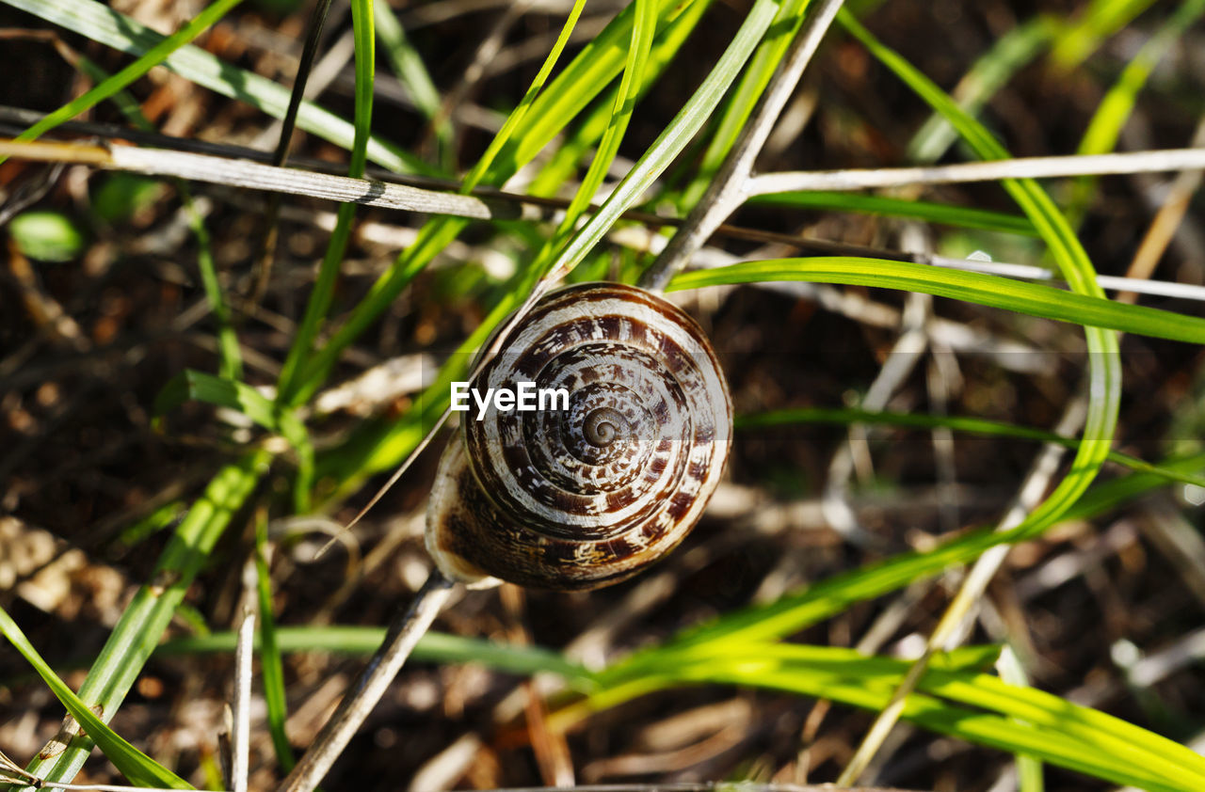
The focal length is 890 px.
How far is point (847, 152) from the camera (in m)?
0.105
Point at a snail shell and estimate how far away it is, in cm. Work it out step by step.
Position in the image: (586, 449)
Edge pixels: (470, 584), (689, 317)
Span in the image = sqrt((689 - 470)^2 + (584 - 317)^2) = 345 px
Real span ≈ 2.3 cm
Depth = focal length * real span / span in the image = 890 * 2.3 / 345 = 5.9 cm
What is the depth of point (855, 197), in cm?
6.7
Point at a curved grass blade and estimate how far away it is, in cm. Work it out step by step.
Position in the image: (1094, 344)
Edge pixels: (859, 771), (1004, 151)
Span in the image = sqrt((1004 - 859)^2 + (771 - 151)^2) = 637 px
Real span ≈ 4.6 cm
Depth = focal length * real span / span in the image = 890 * 4.6 / 637 = 6.4 cm
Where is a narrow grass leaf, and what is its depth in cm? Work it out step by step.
Position in the image: (423, 650)
Edge pixels: (167, 642), (593, 675)
Span in the image = sqrt((593 - 167)^2 + (675 - 642)^2) = 427 px
Real span ≈ 3.6 cm
Depth = focal length * real span / span in the image = 890 * 3.6 / 427 = 7.5 cm
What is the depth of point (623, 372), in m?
0.057
